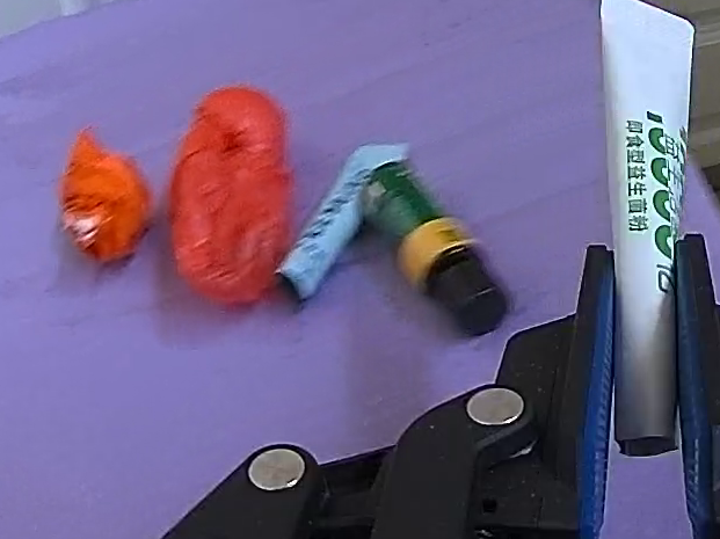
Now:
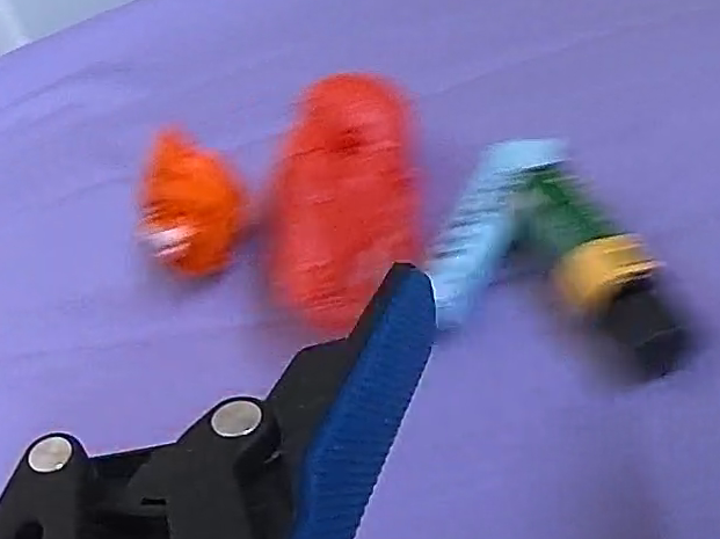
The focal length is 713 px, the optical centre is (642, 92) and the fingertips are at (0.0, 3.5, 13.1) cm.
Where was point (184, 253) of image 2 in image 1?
[97, 240]
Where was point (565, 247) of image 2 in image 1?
[408, 228]
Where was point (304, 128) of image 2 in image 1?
[196, 132]
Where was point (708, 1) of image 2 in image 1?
[549, 23]
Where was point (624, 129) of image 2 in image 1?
[466, 133]
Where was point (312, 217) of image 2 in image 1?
[201, 206]
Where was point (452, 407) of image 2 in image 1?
[313, 361]
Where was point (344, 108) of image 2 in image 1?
[230, 116]
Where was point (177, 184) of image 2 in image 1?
[93, 179]
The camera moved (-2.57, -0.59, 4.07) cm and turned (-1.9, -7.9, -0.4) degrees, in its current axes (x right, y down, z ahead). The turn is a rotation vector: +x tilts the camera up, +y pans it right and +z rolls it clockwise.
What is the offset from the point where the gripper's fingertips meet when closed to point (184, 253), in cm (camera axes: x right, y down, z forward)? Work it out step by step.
Match in image 1: (97, 240)
Lens distortion: too large to triangulate
Depth ≈ 19.0 cm
Right of the camera ≈ -14.7 cm
Down from the camera ≈ 5.2 cm
Offset = (right, down, depth) - fingertips = (-14.7, 5.2, 19.0) - (0.0, 3.5, 13.1) = (-14.7, 1.7, 5.9) cm
Between the fingers? no
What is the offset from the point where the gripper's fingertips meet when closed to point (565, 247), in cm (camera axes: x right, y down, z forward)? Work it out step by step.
Match in image 1: (408, 228)
Lens distortion: too large to triangulate
Depth ≈ 18.6 cm
Right of the camera = (x - centre x) · depth / focal length = (565 - 642) · 18.6 / 713 = -2.0 cm
Down from the camera = (y - centre y) · depth / focal length = (247 - 92) · 18.6 / 713 = 4.0 cm
Offset = (right, down, depth) - fingertips = (-2.0, 4.0, 18.6) - (0.0, 3.5, 13.1) = (-2.0, 0.5, 5.5) cm
Between the fingers? no
